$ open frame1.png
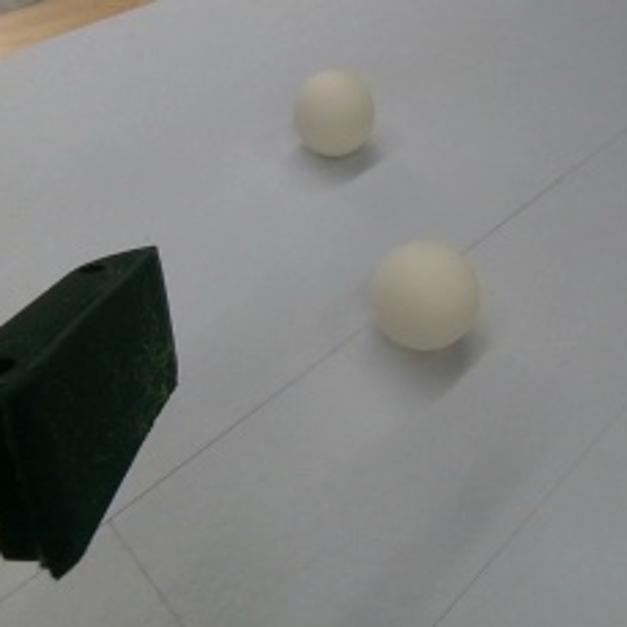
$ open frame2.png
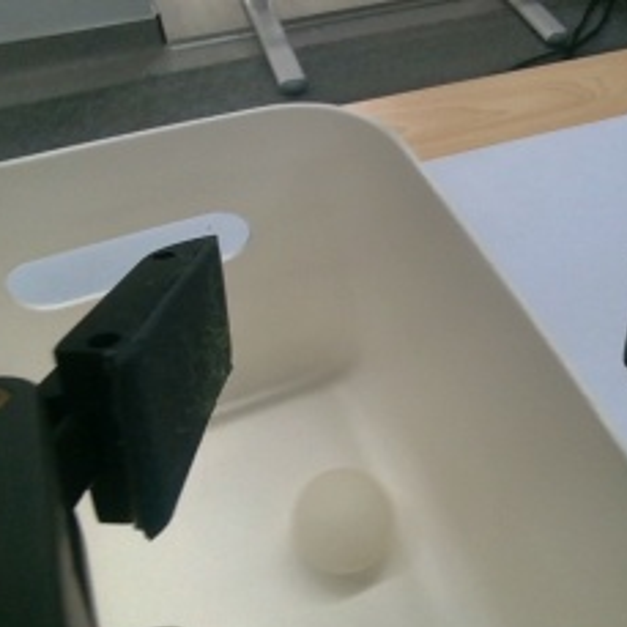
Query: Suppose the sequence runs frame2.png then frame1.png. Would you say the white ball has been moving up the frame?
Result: yes
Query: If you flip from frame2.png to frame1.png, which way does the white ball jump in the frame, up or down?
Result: up
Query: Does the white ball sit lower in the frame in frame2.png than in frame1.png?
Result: yes
